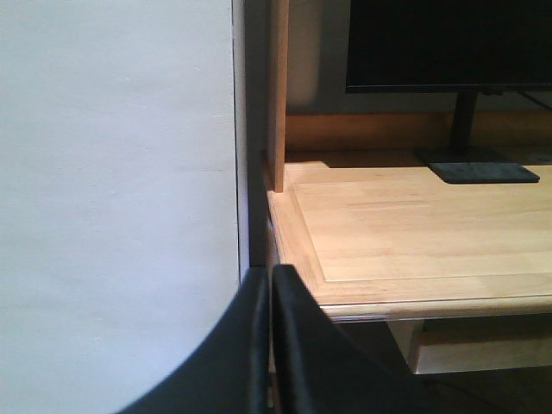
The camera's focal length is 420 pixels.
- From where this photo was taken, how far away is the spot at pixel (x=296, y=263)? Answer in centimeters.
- 53.3 cm.
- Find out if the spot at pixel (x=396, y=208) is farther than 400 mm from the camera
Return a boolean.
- True
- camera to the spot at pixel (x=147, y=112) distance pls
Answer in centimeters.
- 66.2 cm.
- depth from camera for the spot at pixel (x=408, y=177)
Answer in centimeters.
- 80.1 cm.
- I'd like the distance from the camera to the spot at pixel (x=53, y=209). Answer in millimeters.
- 714 mm.
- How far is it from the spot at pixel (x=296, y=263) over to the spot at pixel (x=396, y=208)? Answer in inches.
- 9.0 in.
